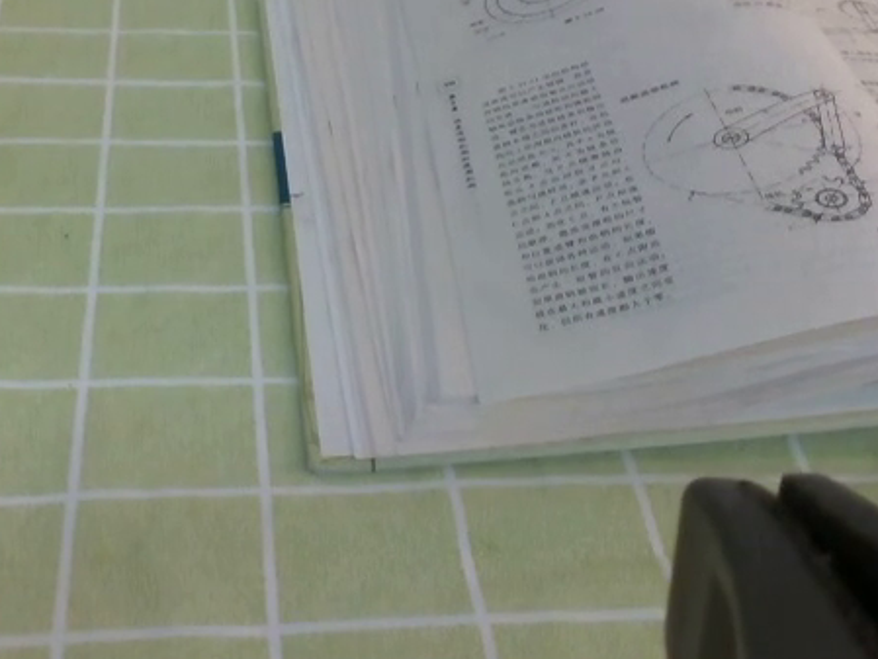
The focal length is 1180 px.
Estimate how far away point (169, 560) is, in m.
0.31
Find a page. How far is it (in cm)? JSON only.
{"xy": [677, 182], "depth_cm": 37.2}
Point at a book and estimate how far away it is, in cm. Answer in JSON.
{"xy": [609, 161], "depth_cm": 39.3}
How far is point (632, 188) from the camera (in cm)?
37.9
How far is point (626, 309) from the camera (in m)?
0.34
